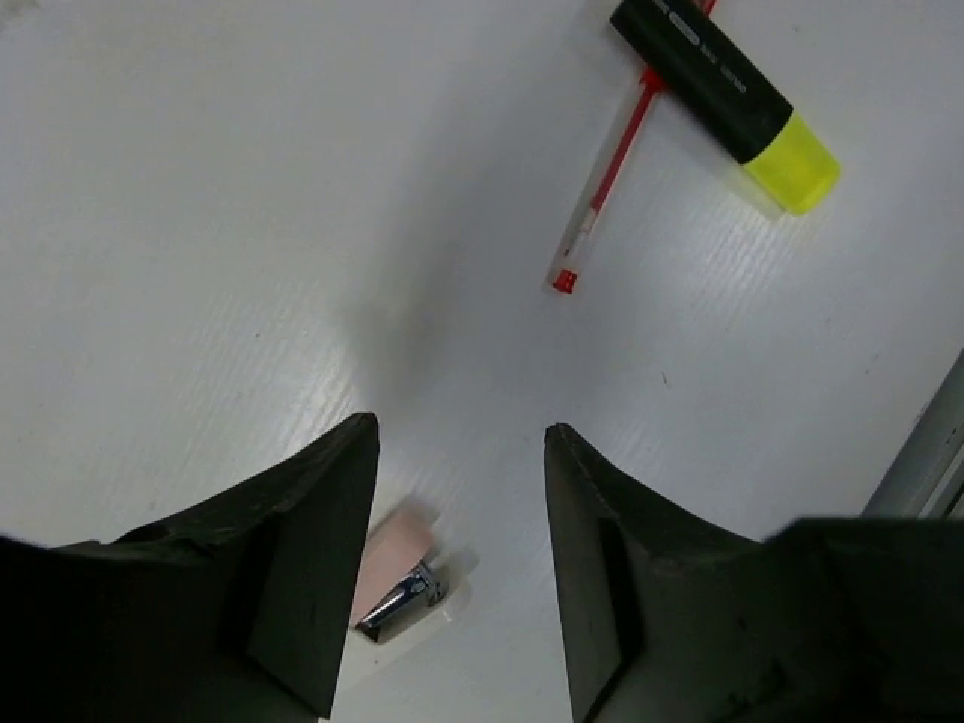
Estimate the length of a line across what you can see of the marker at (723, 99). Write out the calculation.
True size ≈ 2.6 cm
Edges: (701, 120), (756, 68)
Size in pixels = √((756 - 701)² + (120 - 68)²) = 76 px
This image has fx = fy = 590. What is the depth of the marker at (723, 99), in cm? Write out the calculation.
Depth = focal length · true size / size in pixels = 590 · 2.6 / 76 = 20.2 cm
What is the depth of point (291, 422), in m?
0.23
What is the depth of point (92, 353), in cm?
21.8
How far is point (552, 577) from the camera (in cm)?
24.6
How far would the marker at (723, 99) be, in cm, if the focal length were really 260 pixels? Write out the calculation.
Depth = focal length · true size / size in pixels = 260 · 2.6 / 76 = 8.9 cm
